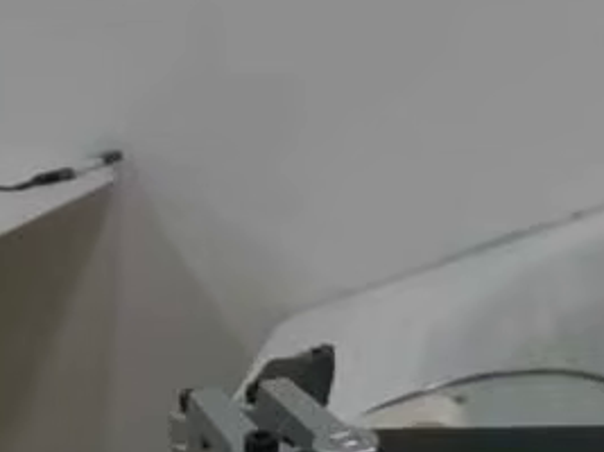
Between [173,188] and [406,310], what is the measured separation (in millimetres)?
287

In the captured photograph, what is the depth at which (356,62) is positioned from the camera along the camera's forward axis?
0.717m

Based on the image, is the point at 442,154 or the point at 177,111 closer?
the point at 442,154

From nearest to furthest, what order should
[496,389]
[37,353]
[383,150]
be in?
[496,389] < [383,150] < [37,353]

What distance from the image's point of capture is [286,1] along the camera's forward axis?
0.716m

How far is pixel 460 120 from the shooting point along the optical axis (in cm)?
70.8

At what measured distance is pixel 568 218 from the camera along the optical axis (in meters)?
0.707

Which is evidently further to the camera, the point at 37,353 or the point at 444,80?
the point at 37,353

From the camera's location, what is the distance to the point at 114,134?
0.802m

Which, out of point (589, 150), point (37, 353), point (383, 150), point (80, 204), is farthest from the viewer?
point (37, 353)

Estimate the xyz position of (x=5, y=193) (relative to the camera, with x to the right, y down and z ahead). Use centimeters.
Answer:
(-28.8, -3.4, 80.4)

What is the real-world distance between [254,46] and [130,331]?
34.4 centimetres

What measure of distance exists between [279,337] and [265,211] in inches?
5.14

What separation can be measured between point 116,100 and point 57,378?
32.9 cm

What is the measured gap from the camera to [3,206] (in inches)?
27.54

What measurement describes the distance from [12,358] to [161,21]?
0.421 metres

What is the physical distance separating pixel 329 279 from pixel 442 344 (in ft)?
0.791

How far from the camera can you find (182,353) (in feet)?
2.819

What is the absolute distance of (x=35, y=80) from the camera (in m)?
0.806

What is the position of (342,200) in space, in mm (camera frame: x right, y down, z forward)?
(43, -27, 762)

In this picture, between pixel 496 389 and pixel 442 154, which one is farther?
pixel 442 154

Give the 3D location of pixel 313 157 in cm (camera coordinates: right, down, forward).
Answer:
(1.4, -7.0, 75.6)

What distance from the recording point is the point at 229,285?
821 mm
